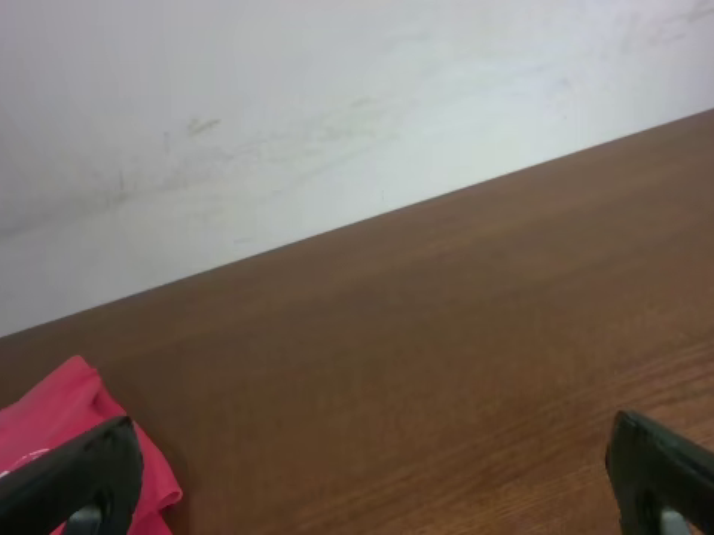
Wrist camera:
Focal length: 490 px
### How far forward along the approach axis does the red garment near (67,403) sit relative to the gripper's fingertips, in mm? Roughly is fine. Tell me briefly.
About 212 millimeters along the axis.

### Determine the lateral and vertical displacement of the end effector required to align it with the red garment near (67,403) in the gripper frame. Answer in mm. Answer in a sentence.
Move the gripper 237 millimeters to the left and 181 millimeters down.

